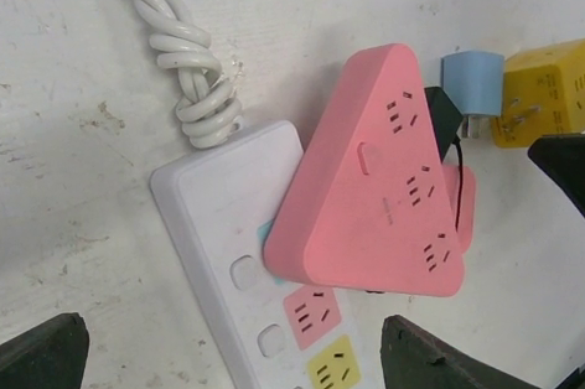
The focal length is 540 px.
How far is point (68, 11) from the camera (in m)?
0.238
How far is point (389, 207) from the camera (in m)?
0.281
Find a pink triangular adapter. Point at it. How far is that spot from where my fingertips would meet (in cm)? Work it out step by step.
Where the fingertips would meet: pixel (231, 324), depth ≈ 14.9 cm
Pink triangular adapter: pixel (378, 182), depth ≈ 27.4 cm
Ahead = object depth − fingertip depth = 27.4 − 14.9 = 12.5 cm
Right of the fingertips ≈ 7.1 cm
Down from the fingertips ≈ -5.8 cm
Distance = √(ahead² + right² + down²) = √(12.5² + 7.1² + (-5.8)²) = 15.5 cm
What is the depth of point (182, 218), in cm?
25.1
